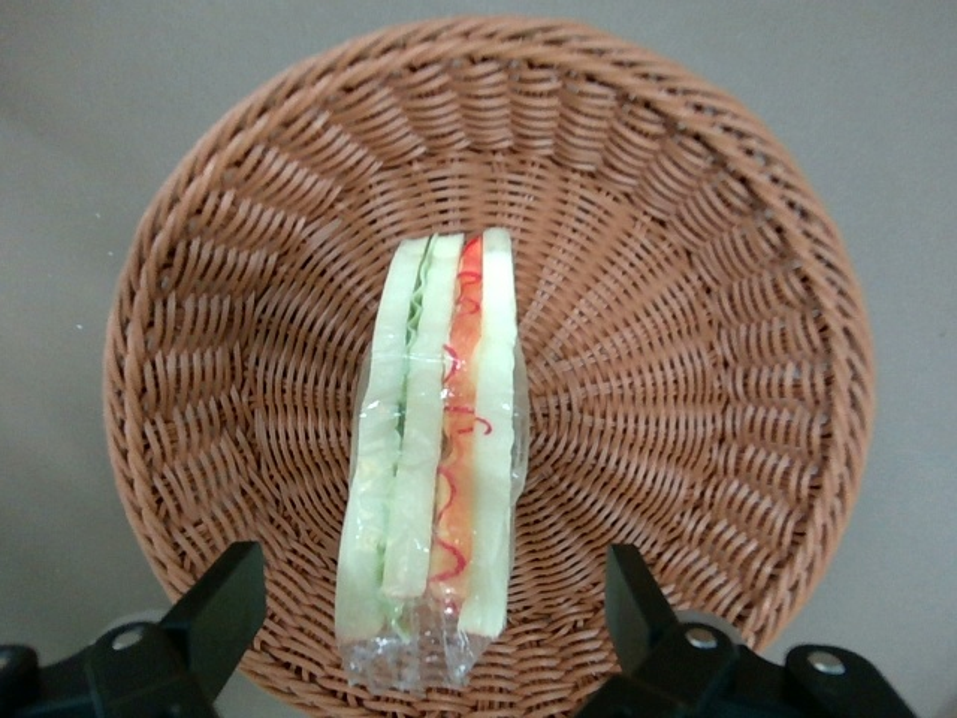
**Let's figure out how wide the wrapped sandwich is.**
around 5.3 cm

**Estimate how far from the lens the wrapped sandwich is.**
around 17.6 cm

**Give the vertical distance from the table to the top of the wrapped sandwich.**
around 13.0 cm

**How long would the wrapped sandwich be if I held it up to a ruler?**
around 15.6 cm

